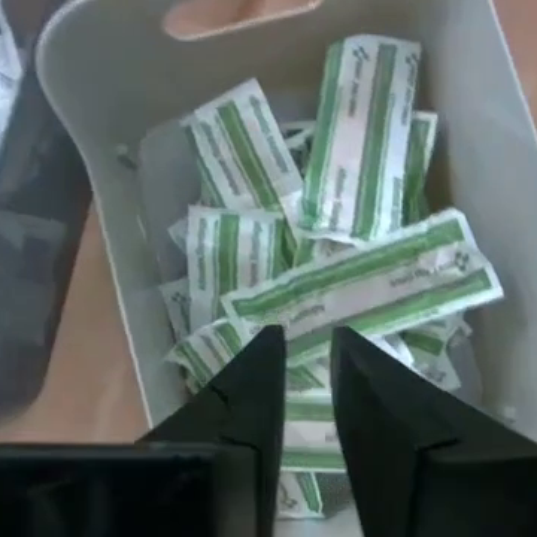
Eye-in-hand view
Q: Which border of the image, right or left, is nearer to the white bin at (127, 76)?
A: left
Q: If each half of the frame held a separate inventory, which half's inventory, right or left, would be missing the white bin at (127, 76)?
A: right
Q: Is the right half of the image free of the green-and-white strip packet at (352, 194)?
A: no
